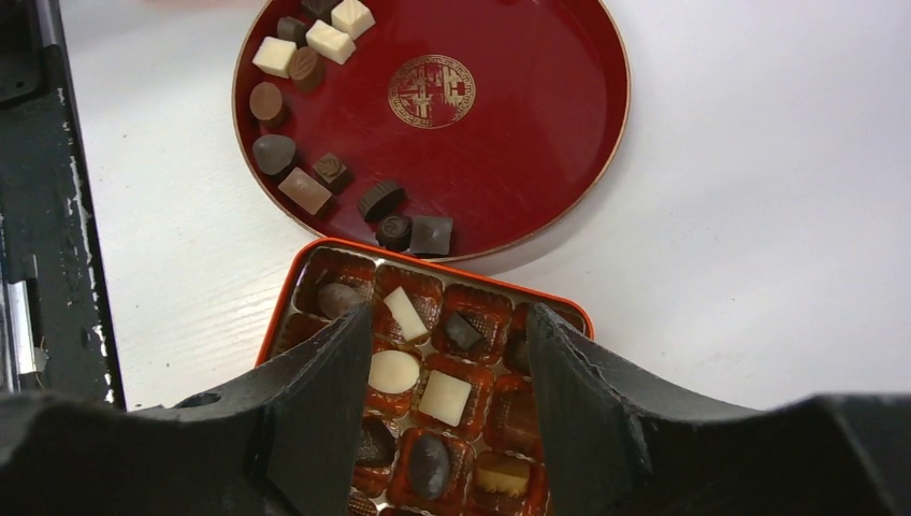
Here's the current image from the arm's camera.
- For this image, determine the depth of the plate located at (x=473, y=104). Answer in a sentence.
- It's 14.5 inches away.
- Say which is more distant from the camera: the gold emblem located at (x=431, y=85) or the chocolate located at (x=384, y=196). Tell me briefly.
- the gold emblem
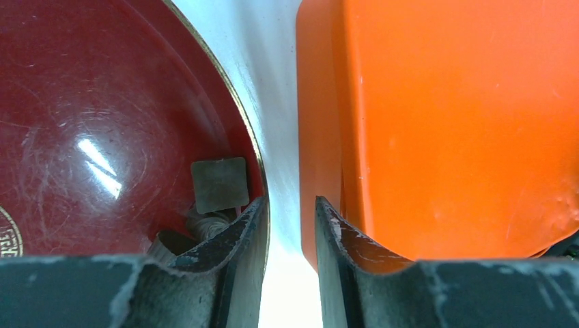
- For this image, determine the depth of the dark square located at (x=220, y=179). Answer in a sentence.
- It's 5.9 inches away.
